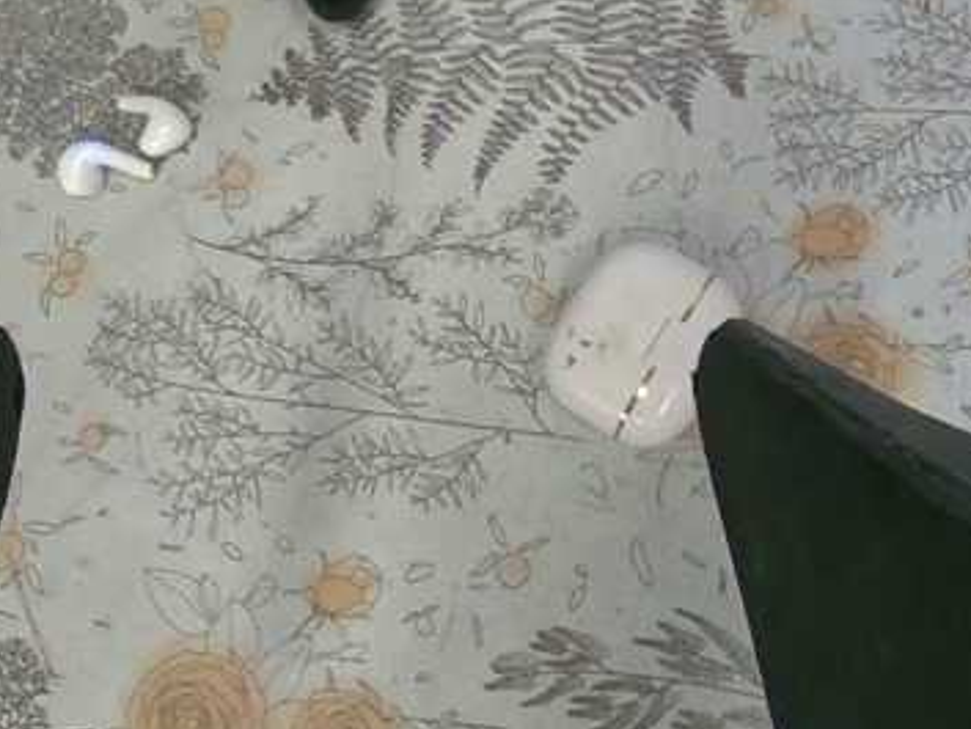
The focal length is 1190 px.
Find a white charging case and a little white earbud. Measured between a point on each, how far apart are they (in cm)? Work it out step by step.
White charging case: at (647, 306), depth: about 32.4 cm
Little white earbud: at (89, 160), depth: about 38.6 cm
Gap in the image plane: about 17.1 cm
Depth gap = 38.6 - 32.4 = 6.2 cm
Total distance = sqrt(gap in the image plane^2 + depth gap^2) = sqrt(17.1^2 + 6.2^2) = 18.2 cm
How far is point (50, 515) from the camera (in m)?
0.358
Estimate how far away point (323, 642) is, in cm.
33.0
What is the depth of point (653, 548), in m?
0.323
